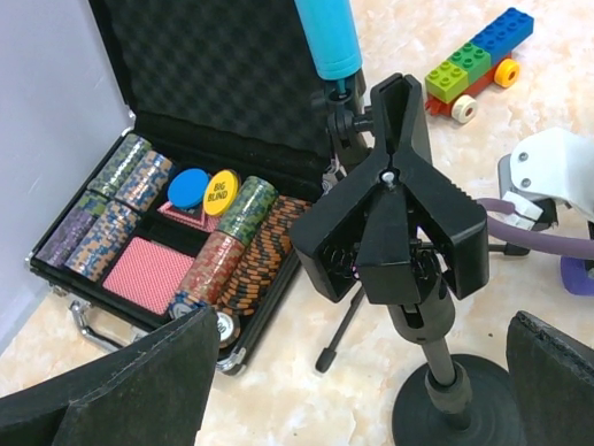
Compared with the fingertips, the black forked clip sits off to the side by ten millimetres to the right.
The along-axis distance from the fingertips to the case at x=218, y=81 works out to three hundred ninety-one millimetres.
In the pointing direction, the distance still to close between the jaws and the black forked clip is eighteen millimetres.
